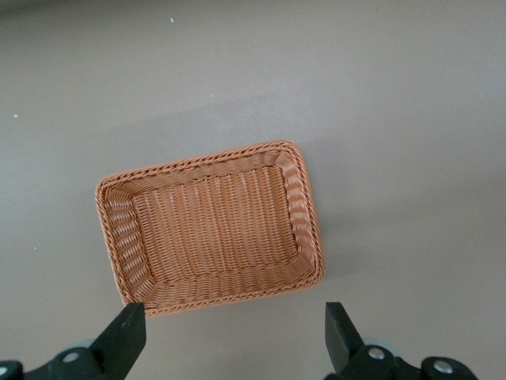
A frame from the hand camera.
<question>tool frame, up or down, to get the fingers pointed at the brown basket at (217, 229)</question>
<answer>down</answer>
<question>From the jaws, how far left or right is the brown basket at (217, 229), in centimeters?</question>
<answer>5.9 cm to the left</answer>
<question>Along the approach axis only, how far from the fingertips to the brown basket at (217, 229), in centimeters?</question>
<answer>38.1 cm</answer>
